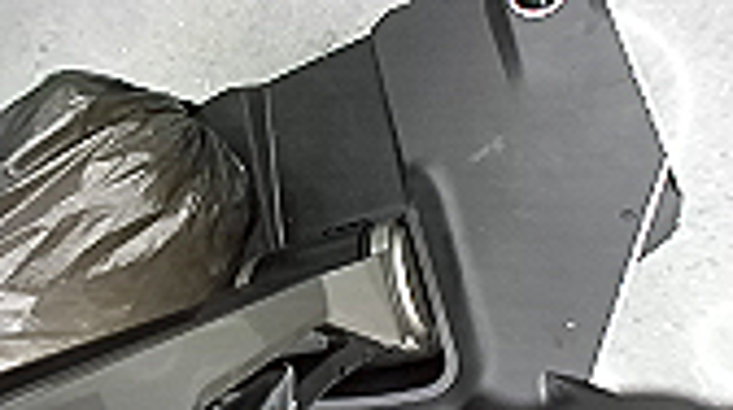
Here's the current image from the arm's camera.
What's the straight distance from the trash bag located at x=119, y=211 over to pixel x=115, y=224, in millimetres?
10 millimetres
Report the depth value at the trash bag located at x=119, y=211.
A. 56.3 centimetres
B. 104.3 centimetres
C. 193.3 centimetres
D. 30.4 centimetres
D.
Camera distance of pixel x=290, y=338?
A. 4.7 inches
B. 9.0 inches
B.
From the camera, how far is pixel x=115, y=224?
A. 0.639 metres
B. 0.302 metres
B.
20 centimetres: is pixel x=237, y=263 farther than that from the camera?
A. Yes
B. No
A.
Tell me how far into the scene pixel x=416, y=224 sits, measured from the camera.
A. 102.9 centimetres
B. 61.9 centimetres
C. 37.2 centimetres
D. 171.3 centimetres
C.
